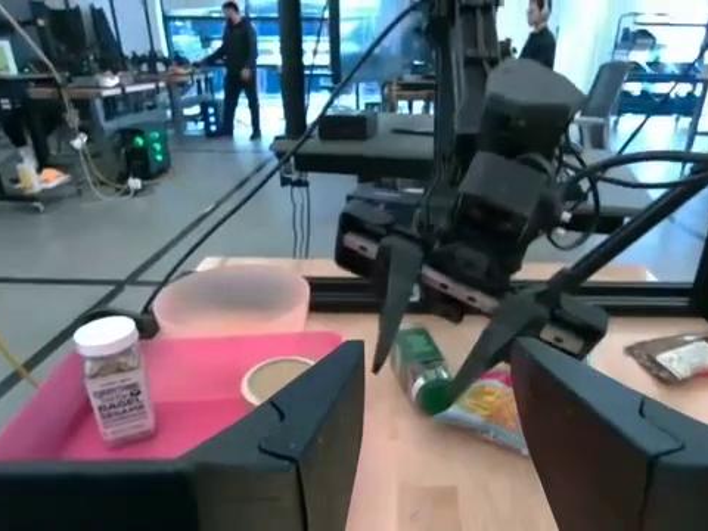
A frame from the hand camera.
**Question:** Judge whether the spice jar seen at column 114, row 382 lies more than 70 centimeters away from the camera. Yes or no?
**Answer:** no

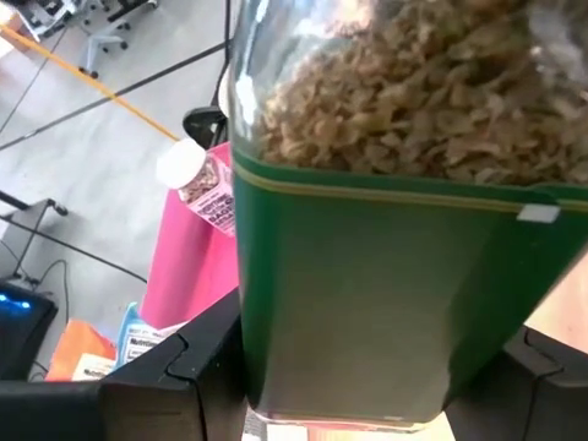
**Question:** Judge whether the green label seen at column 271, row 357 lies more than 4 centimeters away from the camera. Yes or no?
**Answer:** yes

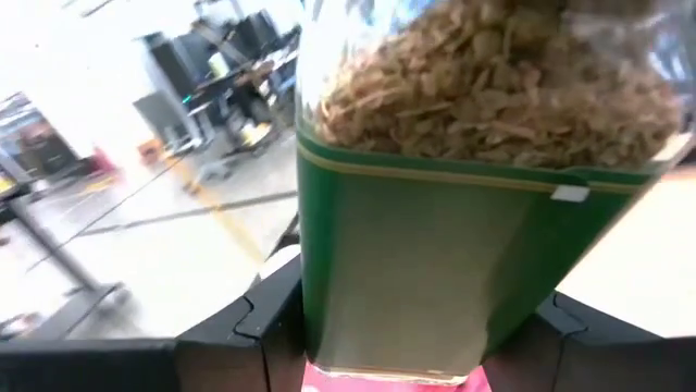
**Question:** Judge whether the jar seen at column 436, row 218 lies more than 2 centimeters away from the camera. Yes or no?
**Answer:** yes

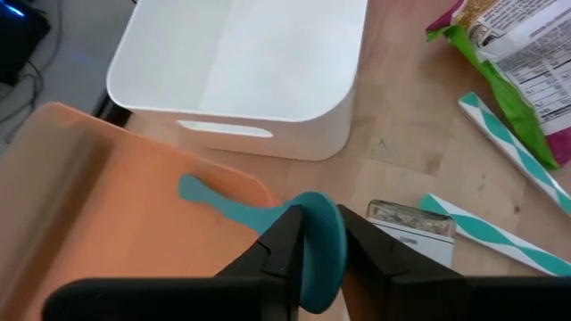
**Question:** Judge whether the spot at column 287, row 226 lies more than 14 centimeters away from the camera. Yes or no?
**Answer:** no

